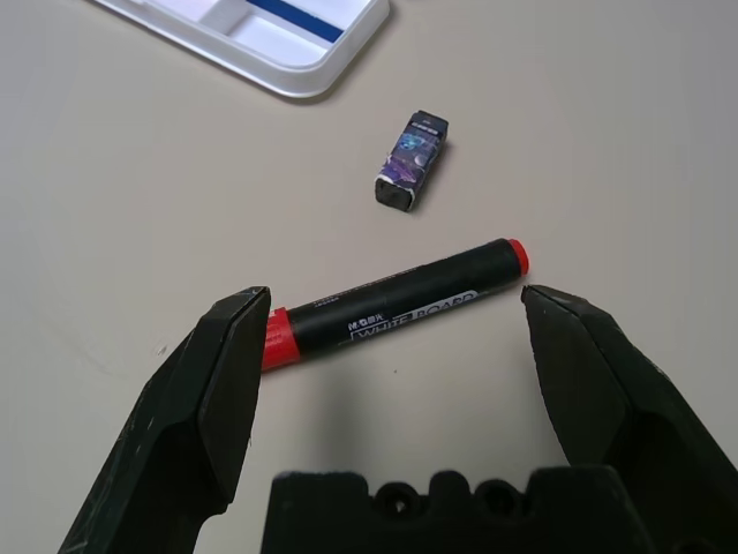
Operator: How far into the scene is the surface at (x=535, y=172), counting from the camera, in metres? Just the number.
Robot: 0.20
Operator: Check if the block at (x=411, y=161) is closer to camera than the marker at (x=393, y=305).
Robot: Nope
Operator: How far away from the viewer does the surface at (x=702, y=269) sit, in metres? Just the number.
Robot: 0.19
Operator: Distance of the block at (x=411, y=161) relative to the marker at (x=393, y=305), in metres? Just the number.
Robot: 0.06
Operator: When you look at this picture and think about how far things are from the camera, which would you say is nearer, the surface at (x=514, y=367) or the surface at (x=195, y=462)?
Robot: surface at (x=195, y=462)
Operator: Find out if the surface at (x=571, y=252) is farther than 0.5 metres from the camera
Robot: Nope
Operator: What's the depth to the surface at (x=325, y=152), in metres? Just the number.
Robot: 0.20
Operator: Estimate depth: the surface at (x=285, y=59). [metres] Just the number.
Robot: 0.21
